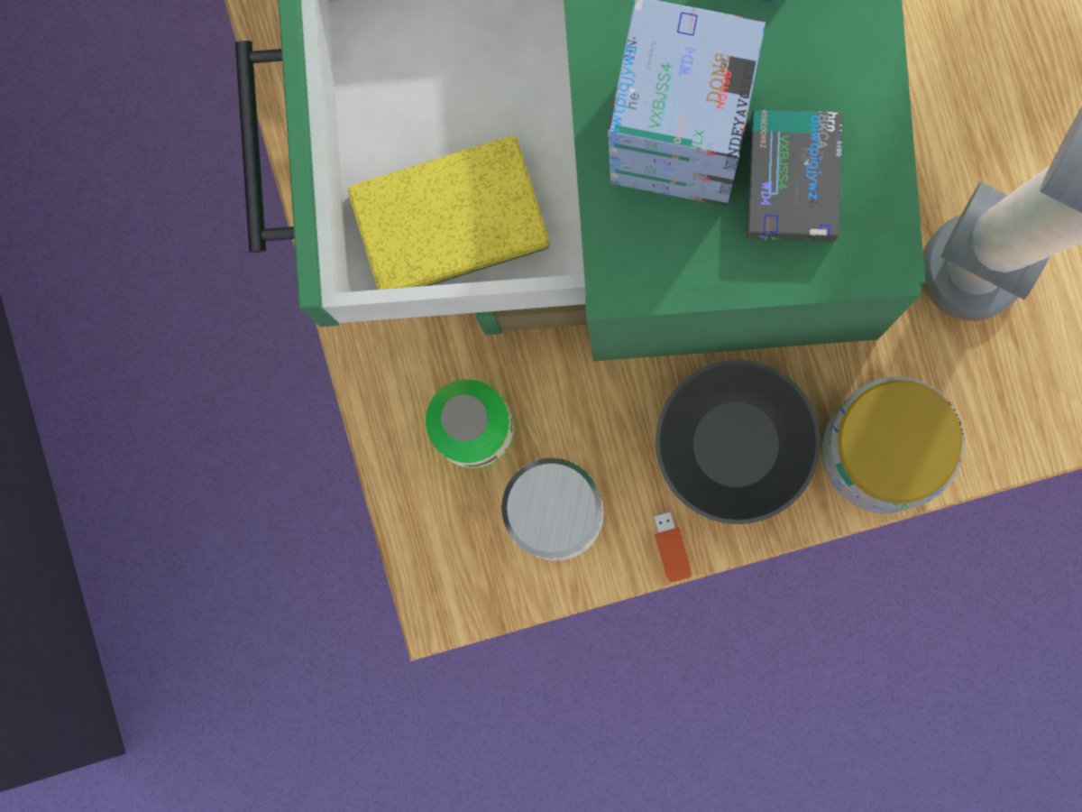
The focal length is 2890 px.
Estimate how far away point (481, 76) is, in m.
1.873
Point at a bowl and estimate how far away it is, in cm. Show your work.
Location: (738, 441)
Edge pixels: (655, 442), (820, 442)
Size in pixels = 820 − 655 = 165 px
Physical size ≈ 11.2 cm
Depth = focal length × physical size / size in pixels = 2890 × 11.2 / 165 = 196.2 cm
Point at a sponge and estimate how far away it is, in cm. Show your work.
Location: (449, 216)
Edge pixels: (364, 243), (533, 190)
Size in pixels = √((533 − 364)² + (243 − 190)²) = 177 px
Physical size ≈ 11.3 cm
Depth = focal length × physical size / size in pixels = 2890 × 11.3 / 177 = 184.5 cm
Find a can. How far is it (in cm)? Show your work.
Location: (552, 509)
Edge pixels: (516, 472), (589, 545)
Size in pixels = √((589 − 516)² + (545 − 472)²) = 103 px
Physical size ≈ 6.7 cm
Depth = focal length × physical size / size in pixels = 2890 × 6.7 / 103 = 188.0 cm
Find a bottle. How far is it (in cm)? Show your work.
Location: (470, 423)
Edge pixels: (437, 392), (502, 456)
Size in pixels = √((502 − 437)² + (456 − 392)²) = 91 px
Physical size ≈ 6.3 cm
Depth = focal length × physical size / size in pixels = 2890 × 6.3 / 91 = 200.1 cm
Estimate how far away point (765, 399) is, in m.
2.003
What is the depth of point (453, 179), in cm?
184.4
